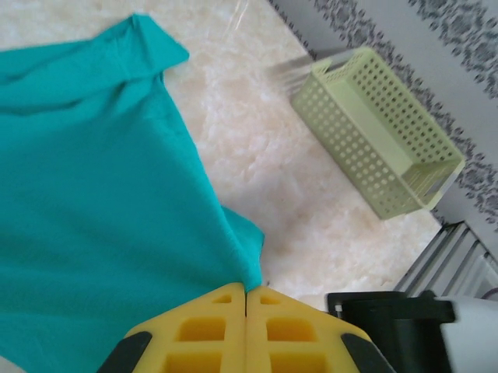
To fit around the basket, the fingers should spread 294 mm.
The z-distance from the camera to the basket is 624 mm.
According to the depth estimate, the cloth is 341 mm from the camera.
